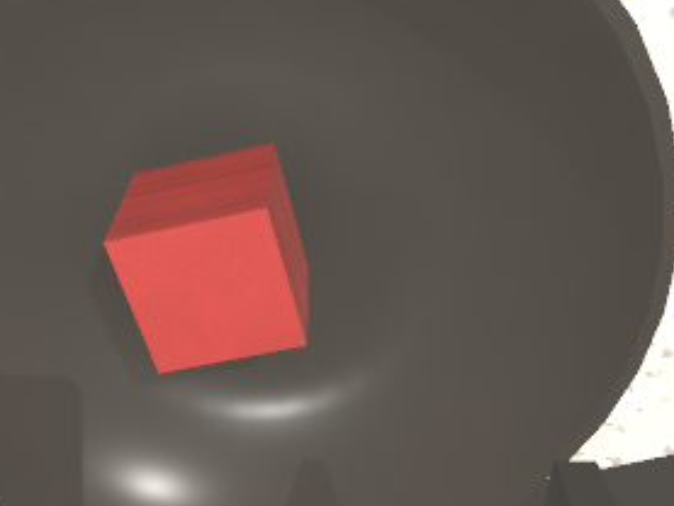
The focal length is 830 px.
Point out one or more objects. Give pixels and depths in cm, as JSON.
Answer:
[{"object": "block", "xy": [212, 259], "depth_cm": 15.0}, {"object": "bowl", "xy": [195, 40], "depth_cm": 16.2}]

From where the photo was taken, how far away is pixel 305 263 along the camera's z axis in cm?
18.3

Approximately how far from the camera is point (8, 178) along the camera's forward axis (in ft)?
0.563

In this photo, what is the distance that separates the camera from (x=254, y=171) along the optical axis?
0.529ft

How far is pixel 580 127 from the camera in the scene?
154 mm

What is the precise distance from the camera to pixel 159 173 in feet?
0.562
